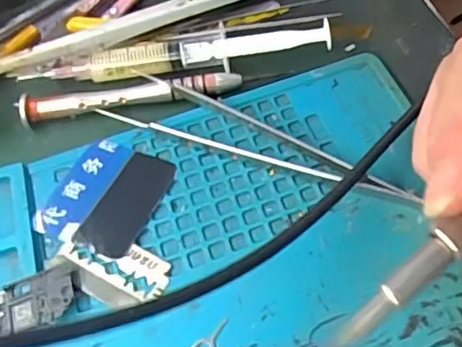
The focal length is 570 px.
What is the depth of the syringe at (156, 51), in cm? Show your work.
Opposite edges: (17, 76), (331, 32)
Actual span ≈ 14.8 cm
Span in pixels = √((331 - 17)² + (76 - 32)²) = 317 px
Depth = focal length · actual span / span in pixels = 570 · 14.8 / 317 = 26.6 cm
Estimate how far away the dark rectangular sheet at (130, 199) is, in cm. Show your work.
Opposite edges: (163, 160), (95, 251)
Actual span ≈ 4.4 cm
Span in pixels = √((163 - 95)² + (251 - 160)²) = 114 px
Depth = focal length · actual span / span in pixels = 570 · 4.4 / 114 = 22.0 cm
